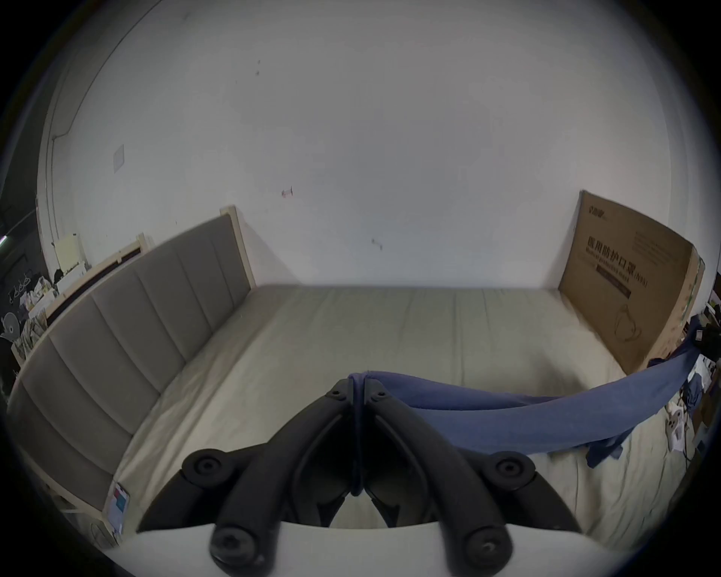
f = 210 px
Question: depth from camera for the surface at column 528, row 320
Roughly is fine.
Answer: approx. 59 centimetres

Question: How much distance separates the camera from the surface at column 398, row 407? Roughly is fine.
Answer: approx. 8 centimetres

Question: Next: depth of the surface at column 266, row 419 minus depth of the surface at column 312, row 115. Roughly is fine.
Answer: approx. -19 centimetres

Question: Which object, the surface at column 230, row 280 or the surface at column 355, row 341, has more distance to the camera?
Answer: the surface at column 230, row 280

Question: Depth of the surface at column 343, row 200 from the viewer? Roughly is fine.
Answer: approx. 73 centimetres

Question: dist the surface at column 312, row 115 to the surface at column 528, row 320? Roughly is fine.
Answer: approx. 103 centimetres

